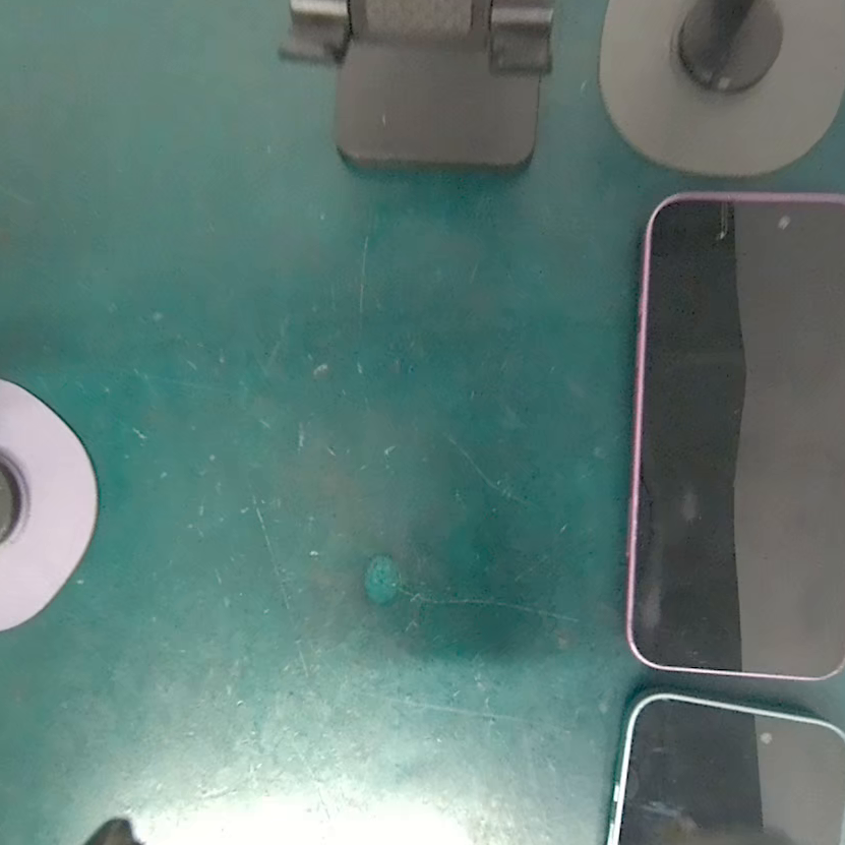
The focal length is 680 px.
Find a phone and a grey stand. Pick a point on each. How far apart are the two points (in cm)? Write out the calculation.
Phone: at (758, 273), depth ≈ 23.4 cm
Grey stand: at (432, 32), depth ≈ 18.2 cm
Difference across the image ≈ 12.5 cm
Depth difference = 23.4 - 18.2 = 5.2 cm
Straight-line distance = √(difference across the image² + depth difference²) = √(12.5² + 5.2²) = 13.5 cm
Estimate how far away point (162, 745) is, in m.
0.249
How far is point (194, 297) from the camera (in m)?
0.251
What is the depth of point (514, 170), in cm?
24.2
